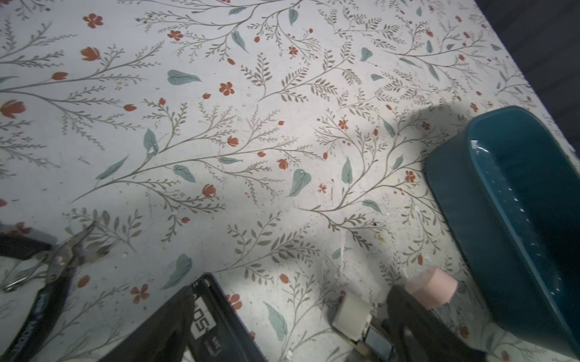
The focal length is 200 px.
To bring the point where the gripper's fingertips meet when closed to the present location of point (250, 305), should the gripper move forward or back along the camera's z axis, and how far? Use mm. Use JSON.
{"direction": "forward", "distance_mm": 77}

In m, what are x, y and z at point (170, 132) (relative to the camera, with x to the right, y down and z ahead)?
(-0.115, -0.043, 0.195)

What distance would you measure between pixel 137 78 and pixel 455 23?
564mm

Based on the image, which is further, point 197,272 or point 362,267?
point 362,267

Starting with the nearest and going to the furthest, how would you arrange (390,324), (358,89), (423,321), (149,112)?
(423,321), (390,324), (149,112), (358,89)

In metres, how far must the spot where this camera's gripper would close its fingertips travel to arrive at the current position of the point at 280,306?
0.098

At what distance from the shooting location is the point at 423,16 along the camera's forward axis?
0.385m

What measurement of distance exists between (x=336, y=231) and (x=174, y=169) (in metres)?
0.167

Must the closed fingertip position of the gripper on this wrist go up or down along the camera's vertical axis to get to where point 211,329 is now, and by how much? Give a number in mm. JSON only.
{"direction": "down", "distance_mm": 57}

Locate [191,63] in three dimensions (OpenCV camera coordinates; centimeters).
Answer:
(-10.9, -12.0, 22.3)

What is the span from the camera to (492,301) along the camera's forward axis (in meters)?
0.223

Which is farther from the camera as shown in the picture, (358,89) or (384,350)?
(358,89)

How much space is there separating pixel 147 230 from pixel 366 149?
242 millimetres

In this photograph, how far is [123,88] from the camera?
19.5 cm

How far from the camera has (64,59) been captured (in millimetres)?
188

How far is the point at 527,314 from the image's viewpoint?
194mm

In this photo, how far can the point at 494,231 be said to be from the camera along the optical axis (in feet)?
0.654

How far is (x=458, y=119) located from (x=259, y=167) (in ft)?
1.074

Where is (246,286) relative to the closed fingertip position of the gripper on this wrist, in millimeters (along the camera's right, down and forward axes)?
(-37, 34, 80)

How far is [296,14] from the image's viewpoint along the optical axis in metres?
0.291

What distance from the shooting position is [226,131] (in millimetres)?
211

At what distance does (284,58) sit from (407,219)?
0.239 metres

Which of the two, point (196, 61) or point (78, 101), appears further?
point (196, 61)

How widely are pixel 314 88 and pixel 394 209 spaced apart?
0.559 ft

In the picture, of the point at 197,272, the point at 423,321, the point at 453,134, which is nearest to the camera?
the point at 423,321

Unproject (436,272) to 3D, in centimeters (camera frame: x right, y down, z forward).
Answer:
(11.0, 6.5, 15.3)

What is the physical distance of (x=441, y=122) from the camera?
30.8 centimetres
